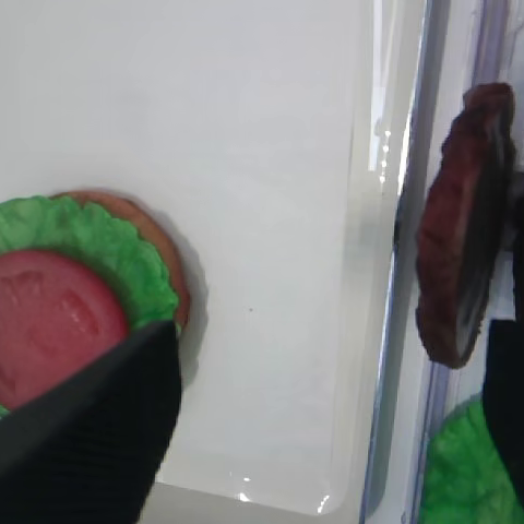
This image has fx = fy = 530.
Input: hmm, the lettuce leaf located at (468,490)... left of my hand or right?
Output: Right.
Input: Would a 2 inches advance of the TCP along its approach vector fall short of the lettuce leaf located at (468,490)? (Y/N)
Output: Y.
